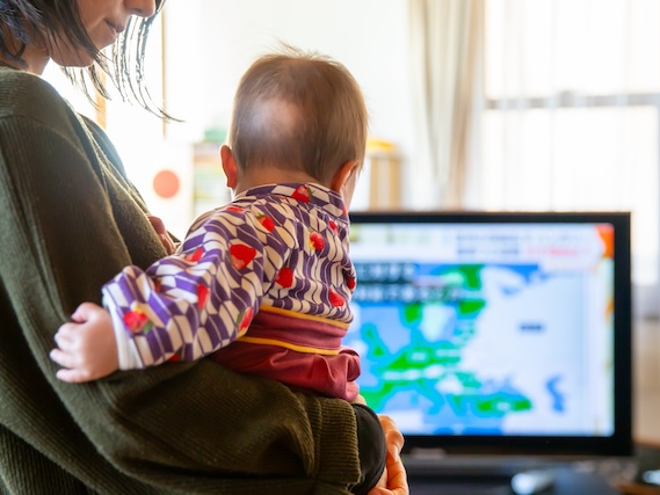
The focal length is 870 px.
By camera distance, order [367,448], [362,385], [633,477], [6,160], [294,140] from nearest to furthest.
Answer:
[6,160] → [367,448] → [294,140] → [362,385] → [633,477]

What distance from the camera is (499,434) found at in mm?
2175

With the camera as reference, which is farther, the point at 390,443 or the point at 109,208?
the point at 390,443

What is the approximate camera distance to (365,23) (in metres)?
3.81

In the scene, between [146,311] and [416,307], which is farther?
[416,307]

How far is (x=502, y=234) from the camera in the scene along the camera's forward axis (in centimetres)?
217

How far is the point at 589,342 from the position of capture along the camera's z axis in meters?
2.18

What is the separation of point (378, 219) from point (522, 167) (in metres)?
1.55

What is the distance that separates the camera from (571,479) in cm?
235

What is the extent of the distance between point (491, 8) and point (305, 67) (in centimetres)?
275

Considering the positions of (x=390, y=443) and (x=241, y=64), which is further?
(x=241, y=64)

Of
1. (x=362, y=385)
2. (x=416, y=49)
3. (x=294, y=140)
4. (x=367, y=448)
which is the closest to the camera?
(x=367, y=448)

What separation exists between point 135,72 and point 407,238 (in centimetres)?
125

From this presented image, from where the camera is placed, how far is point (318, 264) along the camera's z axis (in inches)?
35.4

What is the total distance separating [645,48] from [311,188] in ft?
9.34

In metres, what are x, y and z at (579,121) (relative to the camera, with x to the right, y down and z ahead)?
(1.00, -0.51, 3.49)

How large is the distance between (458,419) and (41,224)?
1708 millimetres

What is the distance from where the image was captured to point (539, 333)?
2.19m

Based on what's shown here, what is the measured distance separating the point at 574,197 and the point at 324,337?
2.78 meters

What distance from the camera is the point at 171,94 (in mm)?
3577

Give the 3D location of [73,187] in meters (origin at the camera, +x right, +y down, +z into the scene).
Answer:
(-0.19, -0.05, 0.65)

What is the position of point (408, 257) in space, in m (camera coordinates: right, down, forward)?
(0.20, 0.03, 2.18)

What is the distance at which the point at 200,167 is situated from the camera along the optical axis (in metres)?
3.55
